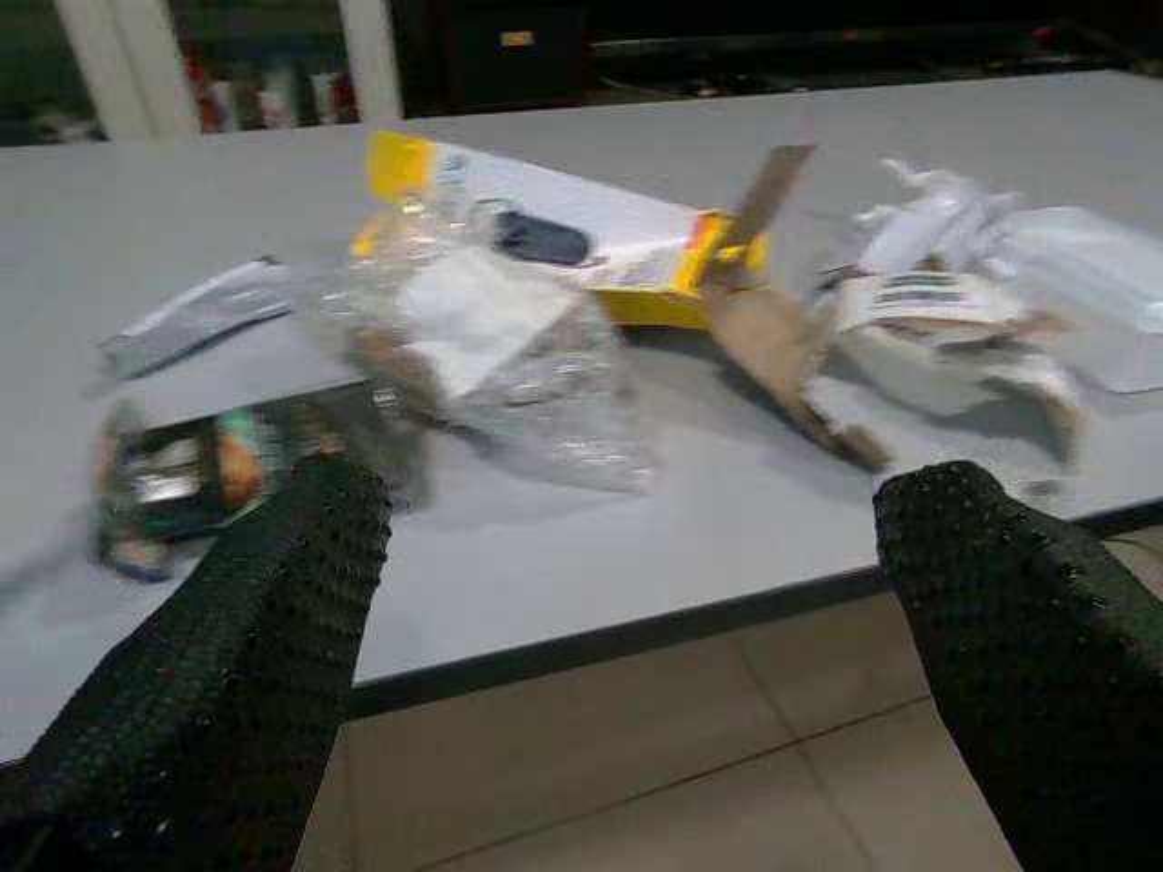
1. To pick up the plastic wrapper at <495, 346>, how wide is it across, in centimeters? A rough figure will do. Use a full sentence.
The span of the plastic wrapper at <495, 346> from edge to edge is 7 centimeters.
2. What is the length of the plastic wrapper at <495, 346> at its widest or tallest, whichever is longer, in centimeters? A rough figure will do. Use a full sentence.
In the real world, the longest dimension of the plastic wrapper at <495, 346> is about 13 centimeters.
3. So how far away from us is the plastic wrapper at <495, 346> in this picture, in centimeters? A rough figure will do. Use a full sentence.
The plastic wrapper at <495, 346> lies at roughly 26 centimeters from the camera.
